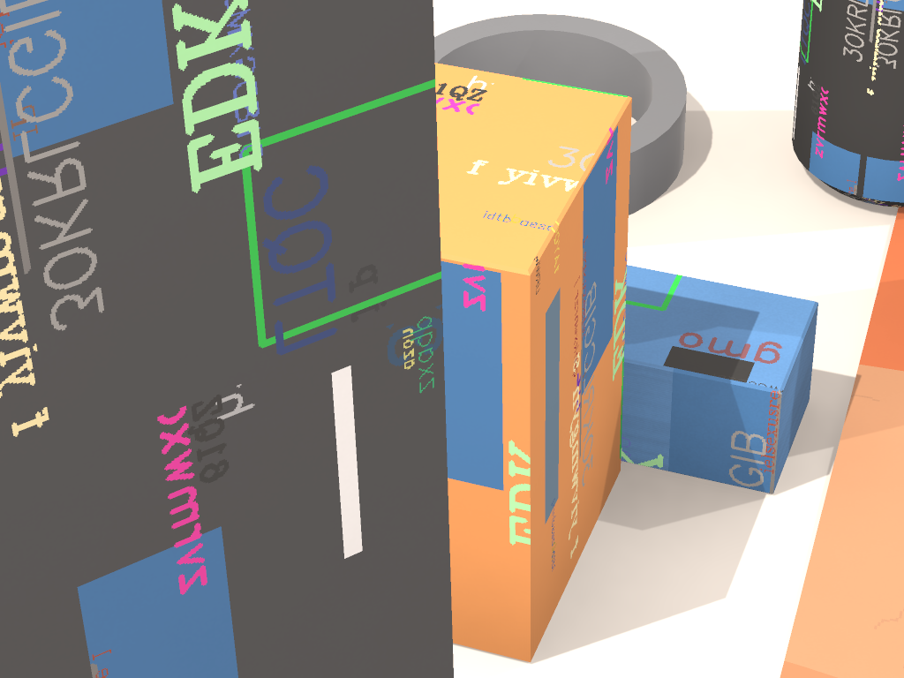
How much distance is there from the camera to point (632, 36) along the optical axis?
30.83 inches

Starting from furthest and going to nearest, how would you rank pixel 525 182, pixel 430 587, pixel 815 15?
pixel 815 15
pixel 525 182
pixel 430 587

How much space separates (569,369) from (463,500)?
0.135ft

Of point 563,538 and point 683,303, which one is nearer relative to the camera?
point 563,538

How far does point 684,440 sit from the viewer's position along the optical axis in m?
0.63

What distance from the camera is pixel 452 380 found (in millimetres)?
536

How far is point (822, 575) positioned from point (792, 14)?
0.30m

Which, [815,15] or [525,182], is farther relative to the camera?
[815,15]

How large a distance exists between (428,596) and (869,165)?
341 mm

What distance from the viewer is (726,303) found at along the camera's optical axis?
0.64 m

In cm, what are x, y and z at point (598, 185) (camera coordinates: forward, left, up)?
(55.2, -3.5, 3.7)

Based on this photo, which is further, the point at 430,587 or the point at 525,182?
the point at 525,182

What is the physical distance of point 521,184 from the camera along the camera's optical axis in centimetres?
53.6

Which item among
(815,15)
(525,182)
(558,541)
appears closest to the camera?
(525,182)

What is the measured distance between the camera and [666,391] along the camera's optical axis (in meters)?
0.62

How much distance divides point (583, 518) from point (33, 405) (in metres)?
0.28

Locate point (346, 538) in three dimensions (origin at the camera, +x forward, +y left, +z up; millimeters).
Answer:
(409, 19, -35)

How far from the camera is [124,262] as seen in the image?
0.35m

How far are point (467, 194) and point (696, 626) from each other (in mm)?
137

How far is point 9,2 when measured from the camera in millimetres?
314

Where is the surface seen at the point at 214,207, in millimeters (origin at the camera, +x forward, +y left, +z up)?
(353, 37, 20)

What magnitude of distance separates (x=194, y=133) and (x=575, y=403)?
245mm

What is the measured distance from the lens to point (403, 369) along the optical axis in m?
0.39
